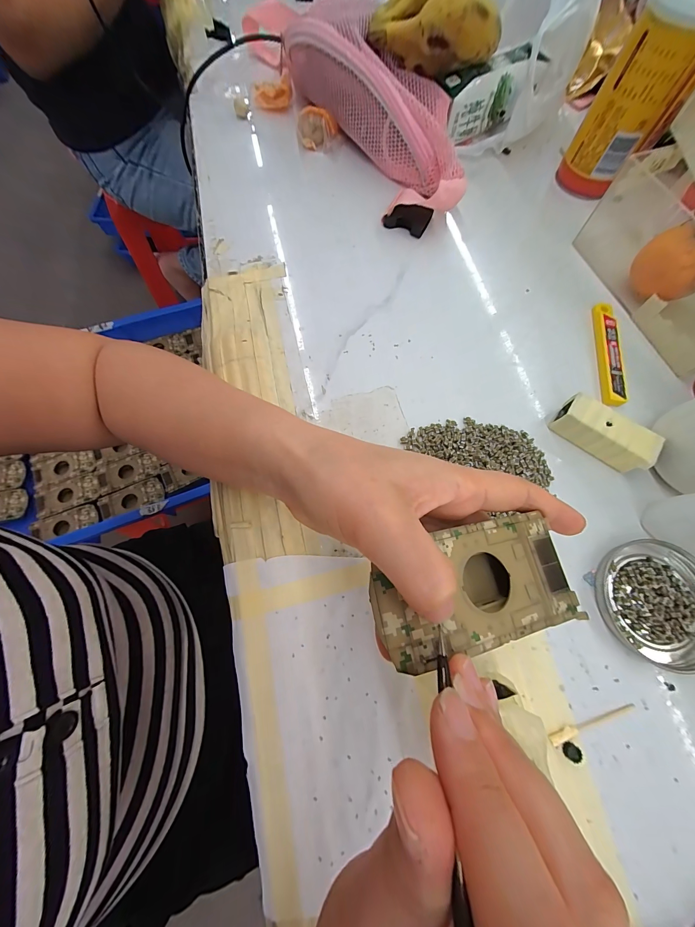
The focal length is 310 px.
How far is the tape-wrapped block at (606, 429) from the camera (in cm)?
23.8
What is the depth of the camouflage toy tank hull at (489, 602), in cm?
14.0
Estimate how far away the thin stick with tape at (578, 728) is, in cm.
19.0
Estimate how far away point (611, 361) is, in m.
0.267
